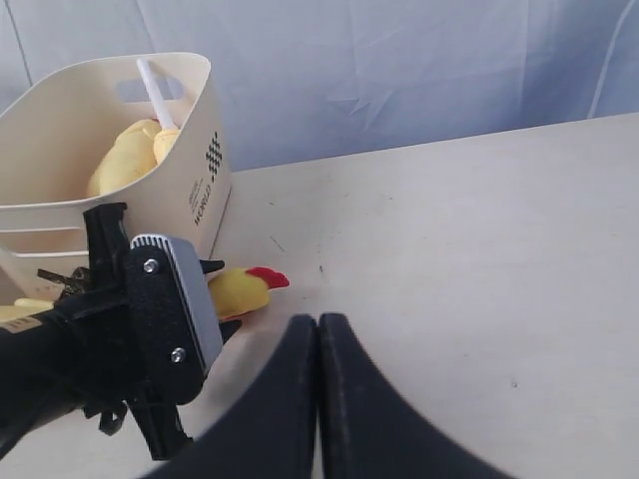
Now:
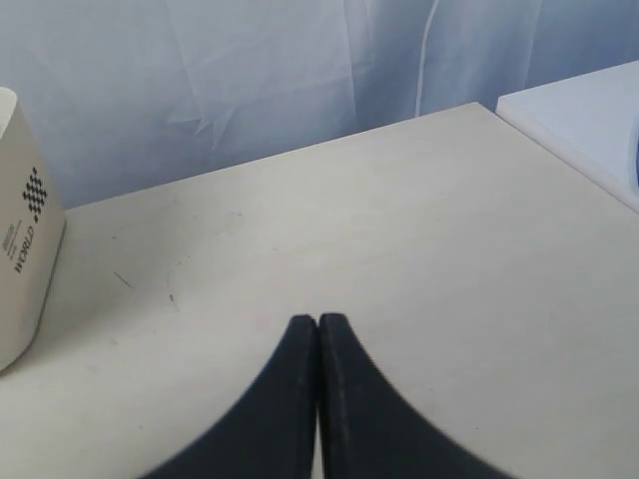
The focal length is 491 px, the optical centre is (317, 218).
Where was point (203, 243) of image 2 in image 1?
[352, 222]
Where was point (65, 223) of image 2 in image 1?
[231, 184]
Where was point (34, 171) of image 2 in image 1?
[215, 135]
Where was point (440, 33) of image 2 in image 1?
[634, 28]
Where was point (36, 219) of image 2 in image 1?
[213, 178]
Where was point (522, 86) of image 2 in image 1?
out of view
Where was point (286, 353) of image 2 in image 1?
on the gripper
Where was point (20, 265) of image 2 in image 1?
[198, 219]
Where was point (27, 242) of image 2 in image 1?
[205, 199]
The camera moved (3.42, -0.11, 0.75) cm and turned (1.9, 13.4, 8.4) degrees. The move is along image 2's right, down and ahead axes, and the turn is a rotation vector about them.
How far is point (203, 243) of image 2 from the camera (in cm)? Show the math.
Match in image 1: (352, 222)
Lens distortion: small
Corrected for the turn = (352, 222) rotated by (-1.9, -13.4, -8.4) degrees = (238, 242)
Disparity in x = 238 - 203 = 35 px
Pixels from centre = 238 - 317 = -79 px
Depth = (focal length · move right - pixels from centre · move ahead) / disparity = (491 · 3.42 - (-79) · 0.75) / 35 = (1679.22 - (-59.25)) / 35 = 1738.47 / 35 = 49.7 cm
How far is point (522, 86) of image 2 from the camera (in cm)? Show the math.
Match in image 1: out of view, so can't triangulate
Estimated depth ≈ 82.6 cm
